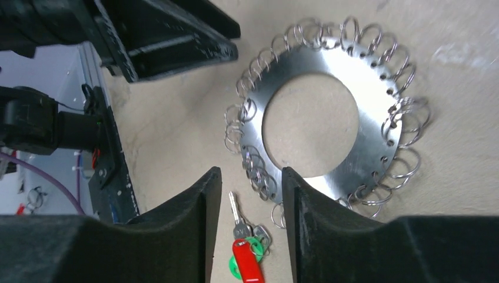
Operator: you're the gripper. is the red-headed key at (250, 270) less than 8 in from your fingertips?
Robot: yes
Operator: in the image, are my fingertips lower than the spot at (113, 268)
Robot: no
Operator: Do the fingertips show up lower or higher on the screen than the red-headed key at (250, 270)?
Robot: higher
